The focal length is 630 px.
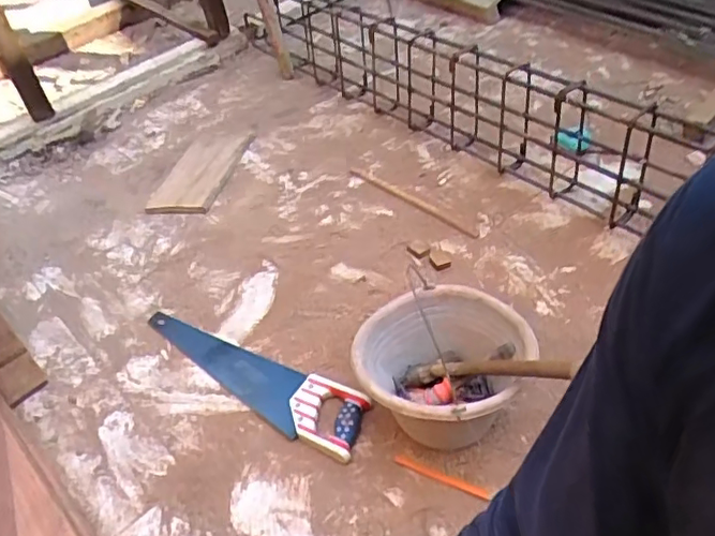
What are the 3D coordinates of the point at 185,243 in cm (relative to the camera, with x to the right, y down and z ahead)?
(-40.7, -5.7, 149.9)

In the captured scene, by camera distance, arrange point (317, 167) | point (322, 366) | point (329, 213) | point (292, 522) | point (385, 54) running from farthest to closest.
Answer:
point (385, 54), point (317, 167), point (329, 213), point (322, 366), point (292, 522)

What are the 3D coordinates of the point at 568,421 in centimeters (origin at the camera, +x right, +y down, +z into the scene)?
(11.8, 8.6, 35.3)

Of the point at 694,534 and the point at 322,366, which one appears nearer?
the point at 694,534

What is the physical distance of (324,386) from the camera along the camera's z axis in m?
1.106

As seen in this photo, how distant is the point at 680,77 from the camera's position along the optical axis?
163.5 centimetres

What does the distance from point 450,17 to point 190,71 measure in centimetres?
87.1

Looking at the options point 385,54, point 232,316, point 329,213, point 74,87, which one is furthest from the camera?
point 74,87

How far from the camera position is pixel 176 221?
5.125 ft

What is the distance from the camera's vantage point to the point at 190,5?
2.348 metres

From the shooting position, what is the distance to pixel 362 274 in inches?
50.97

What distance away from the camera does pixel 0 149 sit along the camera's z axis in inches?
73.47

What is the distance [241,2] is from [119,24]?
1.769ft

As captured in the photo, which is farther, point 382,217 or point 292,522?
point 382,217

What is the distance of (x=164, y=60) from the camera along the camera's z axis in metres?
2.126

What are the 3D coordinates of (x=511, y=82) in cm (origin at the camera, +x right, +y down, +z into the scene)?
(34.3, -41.4, 140.6)

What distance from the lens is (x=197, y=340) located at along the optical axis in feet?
4.126

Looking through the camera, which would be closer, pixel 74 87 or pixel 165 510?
pixel 165 510

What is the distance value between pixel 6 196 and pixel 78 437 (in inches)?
36.34

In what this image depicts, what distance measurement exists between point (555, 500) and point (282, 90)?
180.0 cm

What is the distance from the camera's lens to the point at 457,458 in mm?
975

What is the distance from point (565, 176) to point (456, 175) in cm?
24.9

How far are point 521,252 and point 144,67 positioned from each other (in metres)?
1.483
